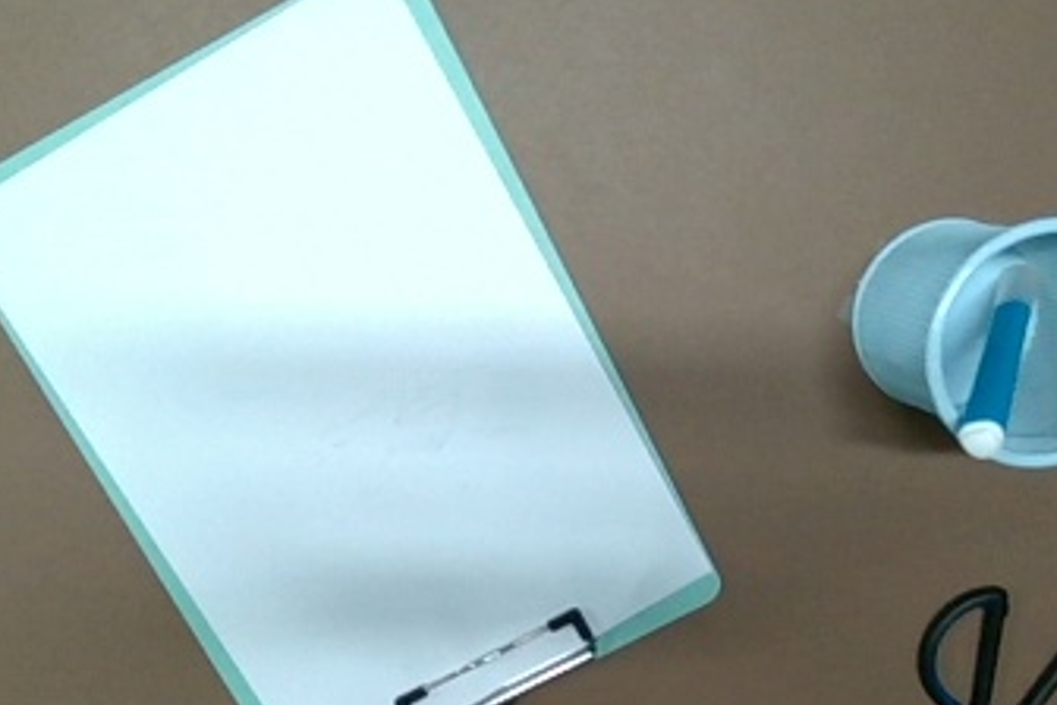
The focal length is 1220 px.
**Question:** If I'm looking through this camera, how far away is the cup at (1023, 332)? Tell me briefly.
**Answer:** Roughly 477 millimetres from the viewpoint.

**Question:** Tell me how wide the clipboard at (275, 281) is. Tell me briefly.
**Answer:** 223 millimetres or so.

